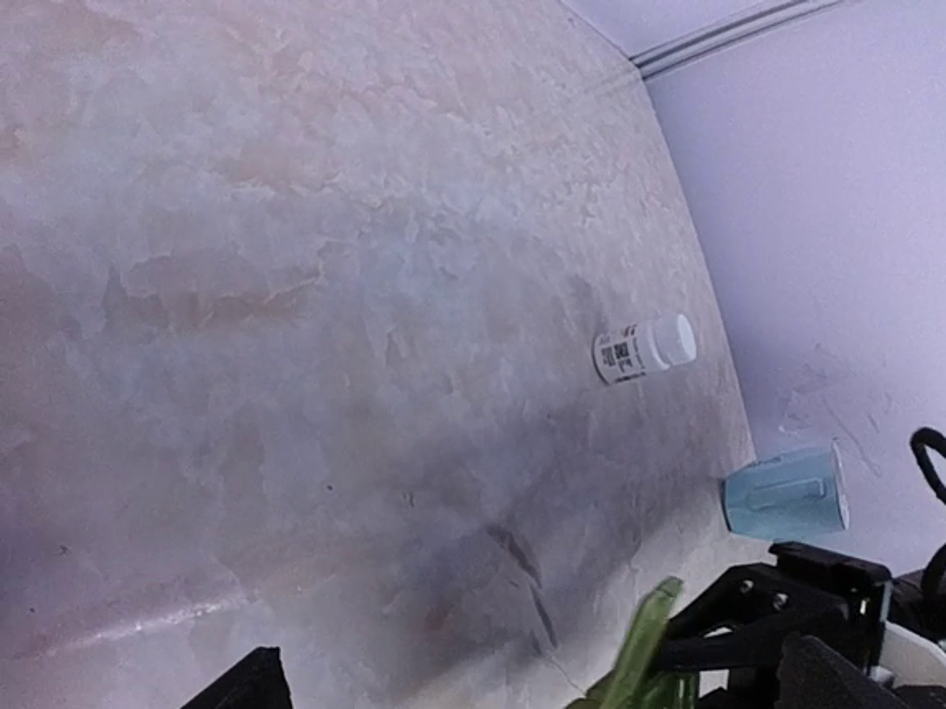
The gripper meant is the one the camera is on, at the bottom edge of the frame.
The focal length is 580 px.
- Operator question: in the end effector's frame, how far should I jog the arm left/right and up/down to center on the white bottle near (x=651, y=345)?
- Right 0.073 metres, down 0.036 metres
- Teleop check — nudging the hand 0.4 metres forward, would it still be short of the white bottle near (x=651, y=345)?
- No
